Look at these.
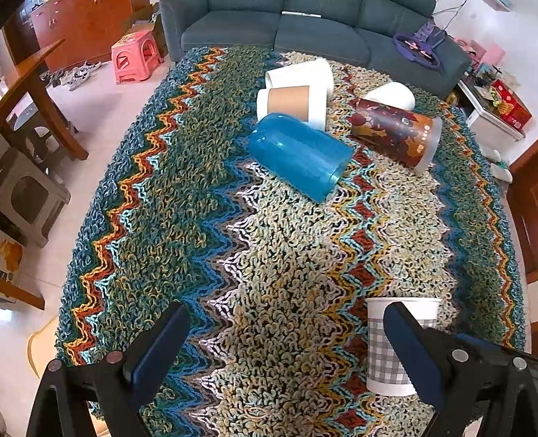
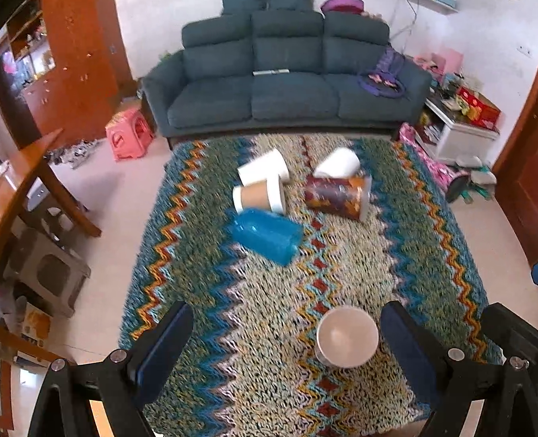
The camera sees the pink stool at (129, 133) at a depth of one thousand six hundred one millimetres.
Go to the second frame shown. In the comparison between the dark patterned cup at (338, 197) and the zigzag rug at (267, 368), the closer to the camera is the zigzag rug.
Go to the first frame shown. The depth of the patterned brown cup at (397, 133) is two hundred sixty-four millimetres.
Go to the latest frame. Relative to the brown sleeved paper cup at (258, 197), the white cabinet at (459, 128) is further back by eight hundred thirty-seven millimetres.
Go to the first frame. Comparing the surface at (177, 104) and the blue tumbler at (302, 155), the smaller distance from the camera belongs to the blue tumbler at (302, 155).
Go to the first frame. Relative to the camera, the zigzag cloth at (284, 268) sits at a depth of two hundred thirty-one millimetres.
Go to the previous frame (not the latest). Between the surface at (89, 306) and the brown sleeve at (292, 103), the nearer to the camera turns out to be the surface at (89, 306).
